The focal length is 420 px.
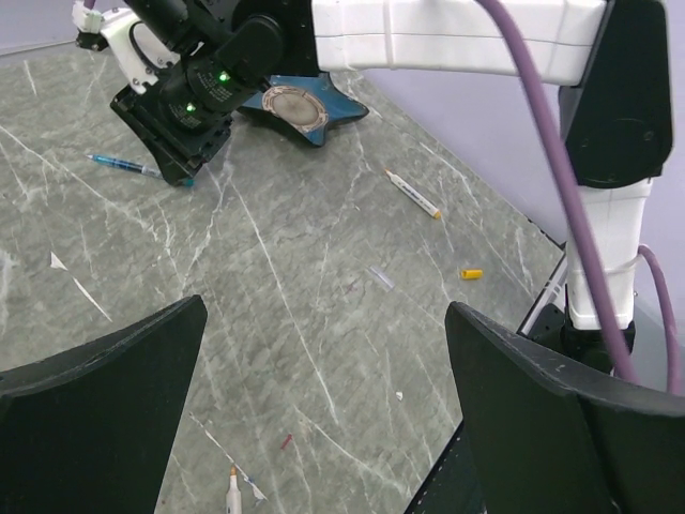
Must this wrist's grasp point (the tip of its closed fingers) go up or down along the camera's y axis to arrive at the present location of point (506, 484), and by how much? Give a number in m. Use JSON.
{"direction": "down", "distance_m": 0.033}

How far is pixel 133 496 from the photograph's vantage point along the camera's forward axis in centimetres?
10.0

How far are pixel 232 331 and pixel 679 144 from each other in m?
0.653

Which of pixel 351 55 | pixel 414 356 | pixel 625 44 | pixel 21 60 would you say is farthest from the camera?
pixel 21 60

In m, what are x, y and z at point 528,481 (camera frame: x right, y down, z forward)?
(0.037, 0.044, 0.082)

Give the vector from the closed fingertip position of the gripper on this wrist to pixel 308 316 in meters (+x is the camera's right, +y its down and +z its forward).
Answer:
(-0.031, 0.047, 0.334)

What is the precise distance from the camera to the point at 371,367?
476mm

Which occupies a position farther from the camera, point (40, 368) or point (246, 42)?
point (246, 42)

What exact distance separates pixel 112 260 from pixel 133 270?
0.023 metres

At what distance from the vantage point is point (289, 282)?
498 mm

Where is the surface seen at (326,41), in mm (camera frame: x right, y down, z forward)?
(-10, -153, 291)

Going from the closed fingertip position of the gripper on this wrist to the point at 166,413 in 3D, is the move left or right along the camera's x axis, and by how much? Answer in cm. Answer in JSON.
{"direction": "left", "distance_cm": 4.4}

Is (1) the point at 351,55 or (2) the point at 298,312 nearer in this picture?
(1) the point at 351,55

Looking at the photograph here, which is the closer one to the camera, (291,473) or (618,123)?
(618,123)

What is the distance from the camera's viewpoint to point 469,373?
4.74 inches

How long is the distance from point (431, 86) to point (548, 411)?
78.2cm

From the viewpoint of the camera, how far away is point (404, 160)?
0.695 metres

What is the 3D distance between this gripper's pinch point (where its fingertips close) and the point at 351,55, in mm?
219

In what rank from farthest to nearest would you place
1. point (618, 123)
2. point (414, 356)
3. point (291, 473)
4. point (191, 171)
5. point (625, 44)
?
point (414, 356), point (191, 171), point (291, 473), point (618, 123), point (625, 44)

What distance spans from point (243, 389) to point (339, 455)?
0.381ft

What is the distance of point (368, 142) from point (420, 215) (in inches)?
6.07

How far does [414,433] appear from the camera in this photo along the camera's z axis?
0.452m

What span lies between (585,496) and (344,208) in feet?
1.763

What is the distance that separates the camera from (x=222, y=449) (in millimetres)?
381

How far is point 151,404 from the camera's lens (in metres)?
0.109

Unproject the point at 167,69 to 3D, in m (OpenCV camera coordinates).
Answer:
(-0.169, -0.185, 0.404)

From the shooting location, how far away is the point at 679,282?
67.8 centimetres
